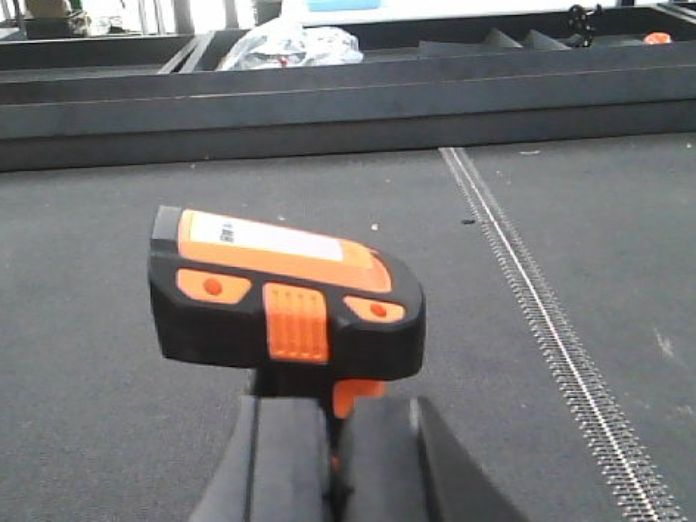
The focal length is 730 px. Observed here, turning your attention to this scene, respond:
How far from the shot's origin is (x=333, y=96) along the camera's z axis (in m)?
0.850

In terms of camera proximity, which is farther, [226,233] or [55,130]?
[55,130]

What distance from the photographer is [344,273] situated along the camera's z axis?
0.265m

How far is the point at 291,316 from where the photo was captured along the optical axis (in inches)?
9.73

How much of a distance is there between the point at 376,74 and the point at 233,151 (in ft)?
1.023

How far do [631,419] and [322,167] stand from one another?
1.611 feet

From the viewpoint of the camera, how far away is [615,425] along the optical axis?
43.7cm

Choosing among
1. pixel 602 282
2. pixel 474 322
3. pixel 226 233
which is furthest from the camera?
pixel 602 282

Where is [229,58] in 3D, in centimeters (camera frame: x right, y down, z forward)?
(-26.4, -45.0, 160.9)

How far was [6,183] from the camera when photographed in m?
0.835

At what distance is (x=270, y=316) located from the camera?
0.245 m

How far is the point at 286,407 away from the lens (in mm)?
110

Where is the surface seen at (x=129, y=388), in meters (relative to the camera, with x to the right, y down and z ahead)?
(-0.147, 0.086, 0.488)

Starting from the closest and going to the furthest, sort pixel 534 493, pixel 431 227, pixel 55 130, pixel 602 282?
1. pixel 534 493
2. pixel 602 282
3. pixel 431 227
4. pixel 55 130

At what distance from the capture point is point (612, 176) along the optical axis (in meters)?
0.776

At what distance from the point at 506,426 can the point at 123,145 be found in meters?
0.605

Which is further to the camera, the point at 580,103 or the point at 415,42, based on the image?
the point at 415,42

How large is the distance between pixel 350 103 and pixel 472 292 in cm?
36.0

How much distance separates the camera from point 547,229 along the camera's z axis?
673 mm

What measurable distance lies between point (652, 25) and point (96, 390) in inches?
67.91

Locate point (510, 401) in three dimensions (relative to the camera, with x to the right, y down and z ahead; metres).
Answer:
(0.102, 0.089, 0.461)

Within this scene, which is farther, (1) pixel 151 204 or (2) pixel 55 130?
(2) pixel 55 130

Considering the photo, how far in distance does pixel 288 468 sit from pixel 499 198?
0.666 metres
